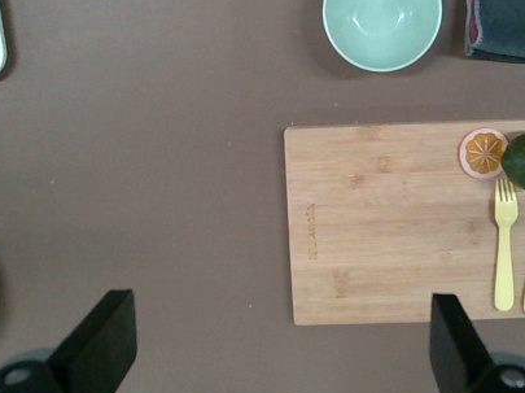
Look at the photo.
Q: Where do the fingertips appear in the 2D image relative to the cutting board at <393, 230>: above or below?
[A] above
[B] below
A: B
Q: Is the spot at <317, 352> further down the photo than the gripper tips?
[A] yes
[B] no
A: A
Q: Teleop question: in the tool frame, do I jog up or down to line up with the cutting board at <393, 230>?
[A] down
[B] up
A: A
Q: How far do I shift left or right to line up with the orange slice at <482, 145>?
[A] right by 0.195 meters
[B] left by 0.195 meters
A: A
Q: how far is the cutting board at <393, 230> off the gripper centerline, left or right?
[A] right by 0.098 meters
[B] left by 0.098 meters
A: A
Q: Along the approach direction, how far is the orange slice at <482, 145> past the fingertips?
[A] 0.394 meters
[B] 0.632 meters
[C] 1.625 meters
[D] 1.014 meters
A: A
